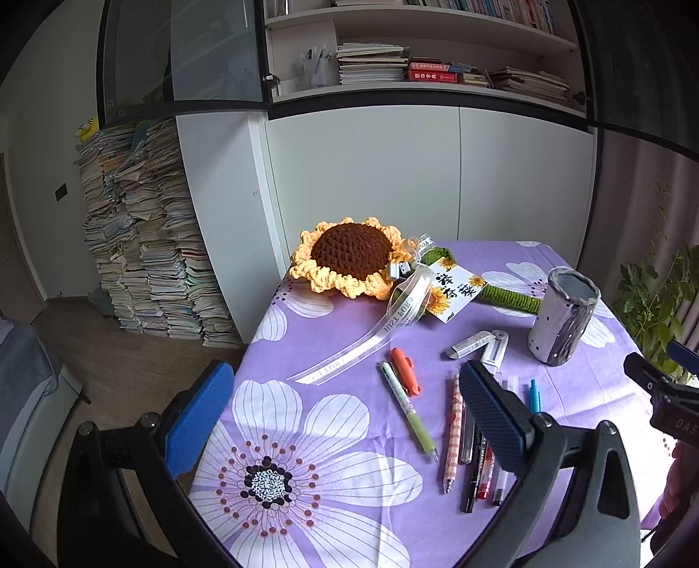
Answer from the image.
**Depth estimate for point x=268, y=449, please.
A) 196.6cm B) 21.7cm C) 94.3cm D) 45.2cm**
B) 21.7cm

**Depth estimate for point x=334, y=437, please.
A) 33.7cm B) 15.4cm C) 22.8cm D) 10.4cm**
C) 22.8cm

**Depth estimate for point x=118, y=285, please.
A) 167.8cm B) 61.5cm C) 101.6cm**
C) 101.6cm

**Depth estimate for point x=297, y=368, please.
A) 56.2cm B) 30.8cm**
B) 30.8cm

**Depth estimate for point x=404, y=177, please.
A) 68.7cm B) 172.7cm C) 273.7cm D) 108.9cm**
A) 68.7cm

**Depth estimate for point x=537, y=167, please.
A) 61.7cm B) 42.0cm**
A) 61.7cm

